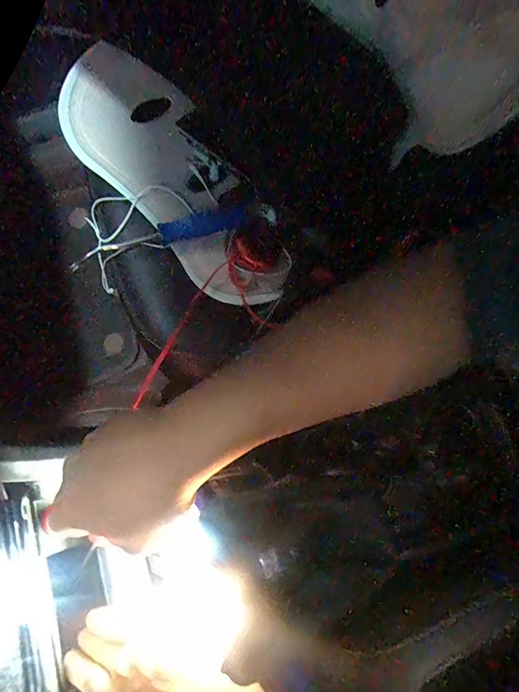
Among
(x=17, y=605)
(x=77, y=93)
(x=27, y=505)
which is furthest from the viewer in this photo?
(x=77, y=93)

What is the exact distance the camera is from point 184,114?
16.42 inches

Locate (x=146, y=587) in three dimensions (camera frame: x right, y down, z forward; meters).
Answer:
(-0.099, 0.213, 0.356)

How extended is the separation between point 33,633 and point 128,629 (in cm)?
7.0

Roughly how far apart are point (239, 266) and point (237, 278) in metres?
0.013

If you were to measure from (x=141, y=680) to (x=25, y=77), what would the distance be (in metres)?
0.523

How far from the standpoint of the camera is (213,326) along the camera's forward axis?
42.9 centimetres

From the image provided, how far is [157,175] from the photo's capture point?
44.6 cm

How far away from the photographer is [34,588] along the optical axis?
1.062 feet

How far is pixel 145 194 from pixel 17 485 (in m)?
0.307

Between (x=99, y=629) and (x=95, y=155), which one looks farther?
(x=95, y=155)

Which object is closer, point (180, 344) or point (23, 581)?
point (23, 581)

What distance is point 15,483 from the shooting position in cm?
33.0

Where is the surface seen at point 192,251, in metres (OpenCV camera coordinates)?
(-0.072, -0.102, 0.439)

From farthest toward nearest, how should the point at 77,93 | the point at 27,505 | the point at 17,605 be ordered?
the point at 77,93
the point at 27,505
the point at 17,605

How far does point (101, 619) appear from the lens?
0.349m

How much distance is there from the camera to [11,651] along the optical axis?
0.950 feet

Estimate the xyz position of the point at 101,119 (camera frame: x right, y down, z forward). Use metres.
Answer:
(-0.165, -0.238, 0.425)

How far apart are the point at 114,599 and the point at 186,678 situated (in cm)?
10.9

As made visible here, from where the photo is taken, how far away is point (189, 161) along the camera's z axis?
18.06 inches

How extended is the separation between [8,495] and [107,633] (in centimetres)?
14.0

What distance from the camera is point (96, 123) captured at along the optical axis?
42.3 centimetres
